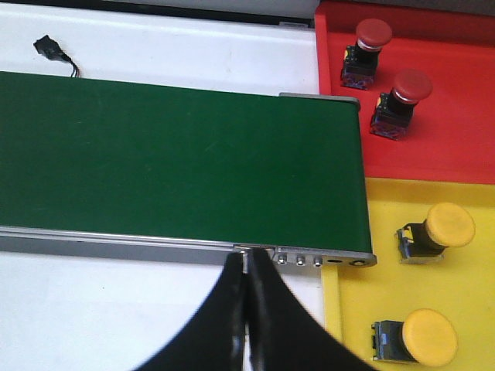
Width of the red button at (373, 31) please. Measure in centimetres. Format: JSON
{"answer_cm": 3.7}
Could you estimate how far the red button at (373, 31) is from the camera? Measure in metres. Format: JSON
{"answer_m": 0.402}
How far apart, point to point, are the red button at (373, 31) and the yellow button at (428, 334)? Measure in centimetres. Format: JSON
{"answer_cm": 29.5}
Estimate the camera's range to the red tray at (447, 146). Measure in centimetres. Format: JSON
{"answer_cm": 43.2}
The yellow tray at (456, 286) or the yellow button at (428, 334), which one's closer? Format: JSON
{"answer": "yellow button"}
